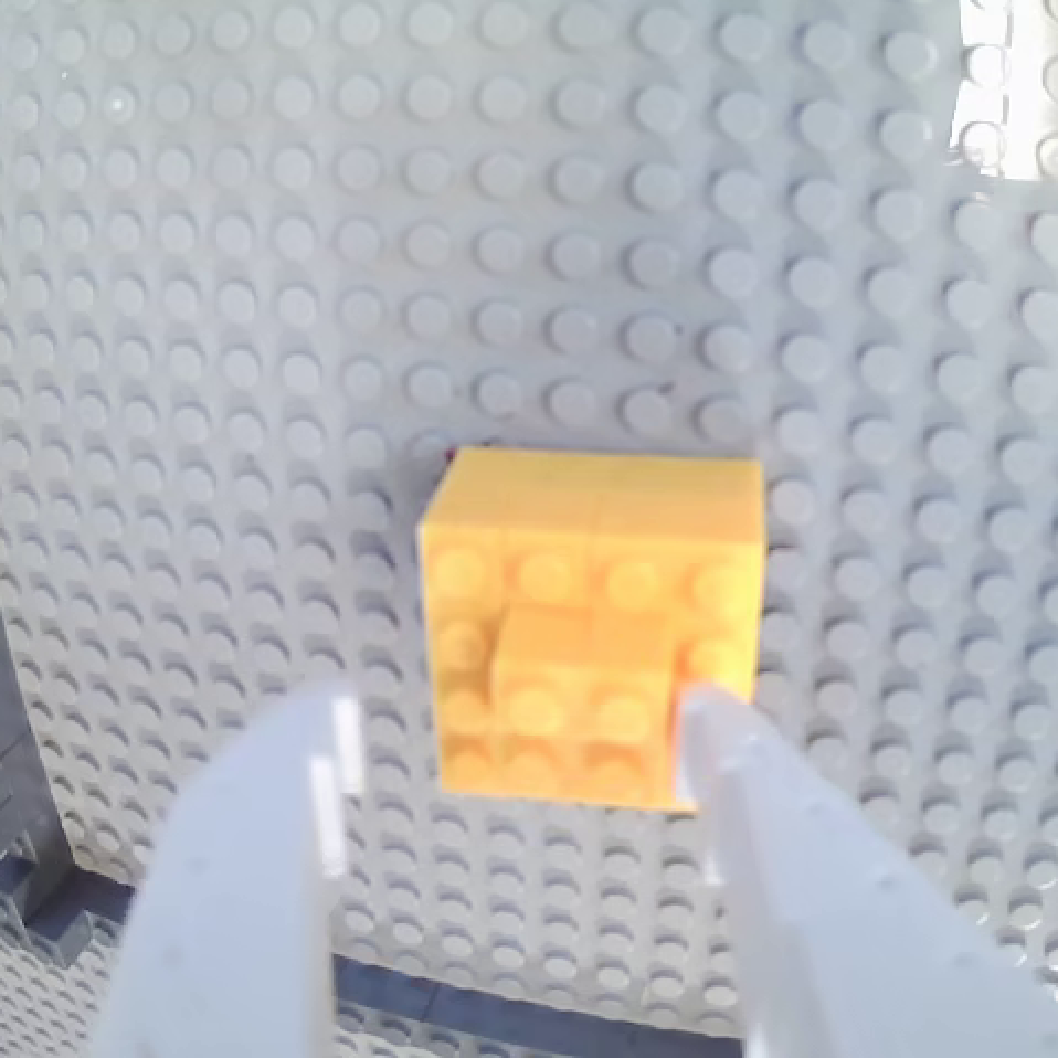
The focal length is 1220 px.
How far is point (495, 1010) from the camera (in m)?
0.177
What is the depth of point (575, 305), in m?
0.129
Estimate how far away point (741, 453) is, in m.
0.131
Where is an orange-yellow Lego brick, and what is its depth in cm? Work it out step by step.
Pixel: (595, 582)
Endpoints: (427, 620), (756, 637)
Apparent span = sqrt((756 - 427)^2 + (637 - 620)^2) = 329 px
Physical span ≈ 3.2 cm
Depth = focal length * physical span / apparent span = 1220 * 3.2 / 329 = 11.9 cm
